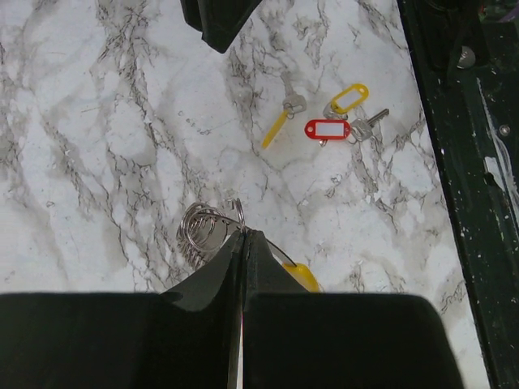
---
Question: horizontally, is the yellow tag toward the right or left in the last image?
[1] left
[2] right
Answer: [2] right

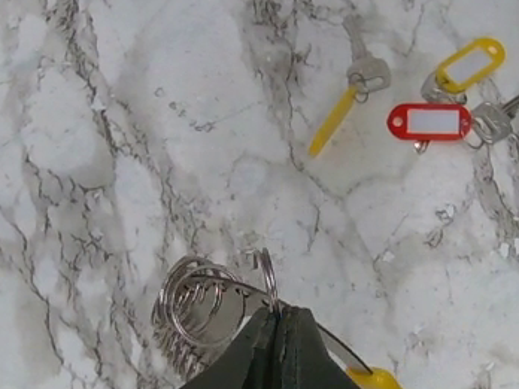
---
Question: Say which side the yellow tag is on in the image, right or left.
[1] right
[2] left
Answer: [1] right

